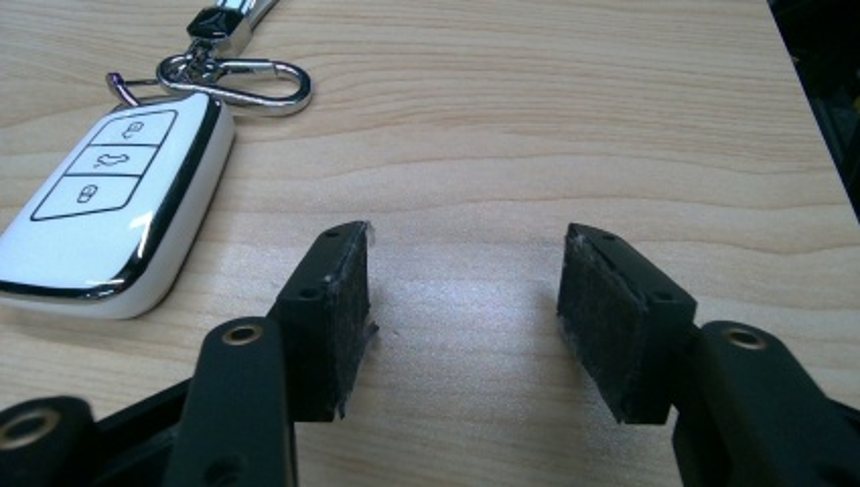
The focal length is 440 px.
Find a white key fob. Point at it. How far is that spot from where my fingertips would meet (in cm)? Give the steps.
Where the fingertips would meet: at (464, 268), depth ≈ 11.2 cm
White key fob: at (96, 238), depth ≈ 9.9 cm
Ahead = object depth - fingertip depth = 9.9 - 11.2 = -1.3 cm
Right of the fingertips ≈ -8.4 cm
Down from the fingertips ≈ -0.8 cm
Total distance = √(ahead² + right² + down²) = √((-1.3)² + (-8.4)² + (-0.8)²) = 8.5 cm
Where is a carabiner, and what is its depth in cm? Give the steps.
Location: (183, 78)
Edges: (158, 82), (310, 89)
Size in the image = √((310 - 158)² + (89 - 82)²) = 152 px
Actual size ≈ 4.5 cm
Depth = focal length · actual size / size in the image = 440 · 4.5 / 152 = 13.0 cm
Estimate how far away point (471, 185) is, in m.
0.129
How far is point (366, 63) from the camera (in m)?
0.155
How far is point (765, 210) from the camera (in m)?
0.126
